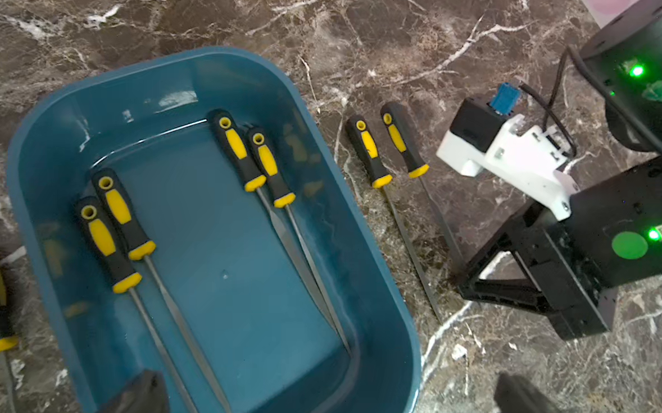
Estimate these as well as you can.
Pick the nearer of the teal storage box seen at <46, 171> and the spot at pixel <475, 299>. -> teal storage box seen at <46, 171>
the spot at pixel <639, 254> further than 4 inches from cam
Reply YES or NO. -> YES
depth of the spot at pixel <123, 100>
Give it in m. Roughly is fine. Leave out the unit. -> 0.23
